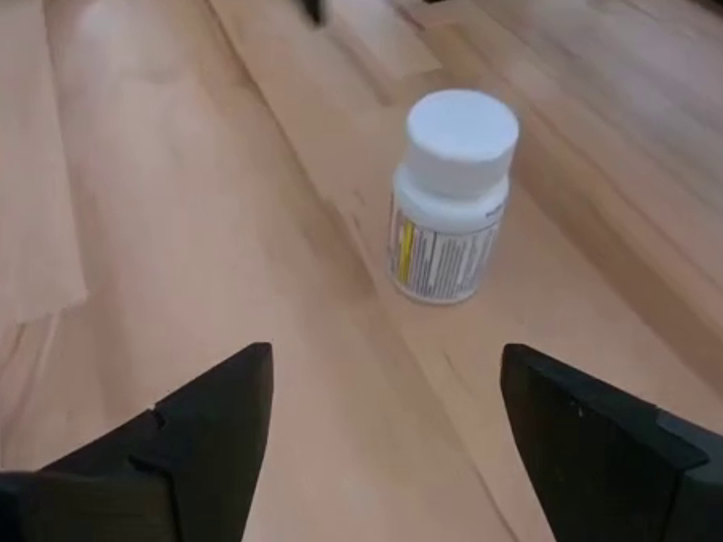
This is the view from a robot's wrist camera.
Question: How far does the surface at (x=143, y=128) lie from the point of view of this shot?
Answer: 34.6 centimeters

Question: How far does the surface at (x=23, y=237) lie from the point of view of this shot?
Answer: 28.9 centimeters

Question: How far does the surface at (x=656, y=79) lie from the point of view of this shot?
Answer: 37.9 centimeters

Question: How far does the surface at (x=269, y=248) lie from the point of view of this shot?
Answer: 28.4 centimeters

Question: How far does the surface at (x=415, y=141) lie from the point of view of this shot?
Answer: 19.8 centimeters

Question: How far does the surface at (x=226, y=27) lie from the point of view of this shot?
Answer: 42.3 centimeters

